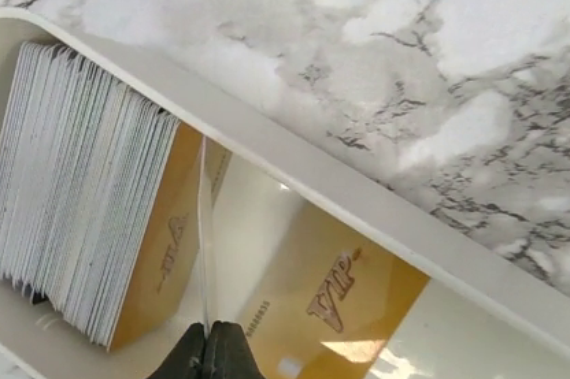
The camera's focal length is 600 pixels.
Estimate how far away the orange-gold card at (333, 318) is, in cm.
23.3
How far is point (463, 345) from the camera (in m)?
0.220
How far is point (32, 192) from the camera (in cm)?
20.4
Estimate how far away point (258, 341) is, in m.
0.242
